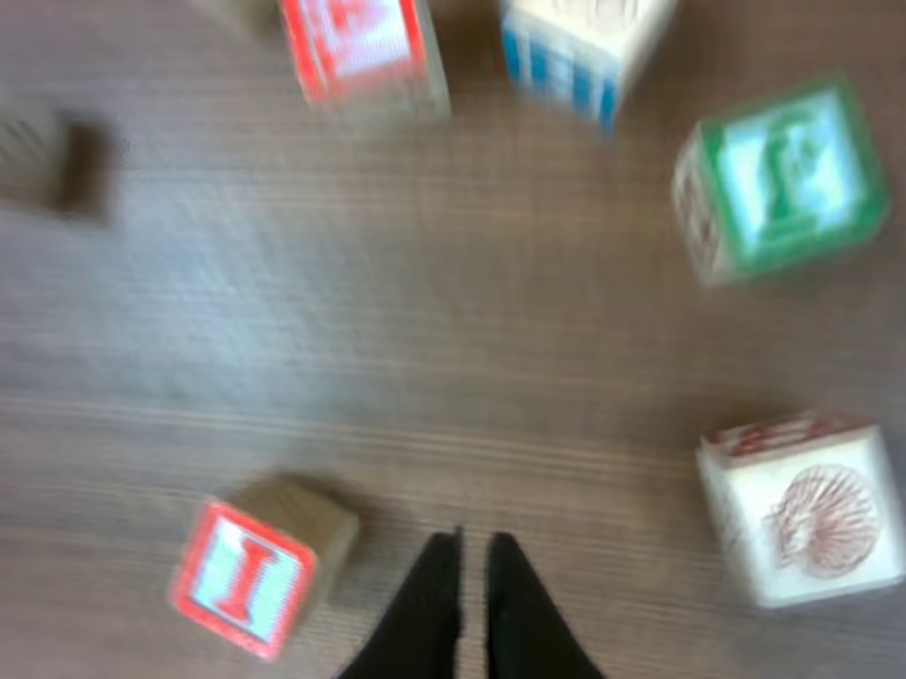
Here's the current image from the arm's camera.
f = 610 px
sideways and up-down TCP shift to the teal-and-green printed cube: right by 0.063m, then up by 0.046m
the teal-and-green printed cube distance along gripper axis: 0.056m
